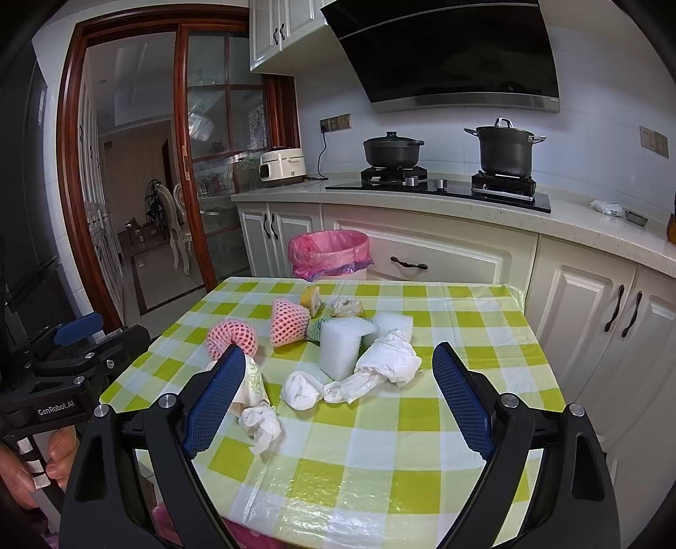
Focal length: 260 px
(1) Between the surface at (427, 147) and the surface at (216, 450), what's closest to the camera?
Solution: the surface at (216, 450)
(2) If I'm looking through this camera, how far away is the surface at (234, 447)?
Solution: about 27.2 cm
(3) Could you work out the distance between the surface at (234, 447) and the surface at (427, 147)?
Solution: about 134.2 cm
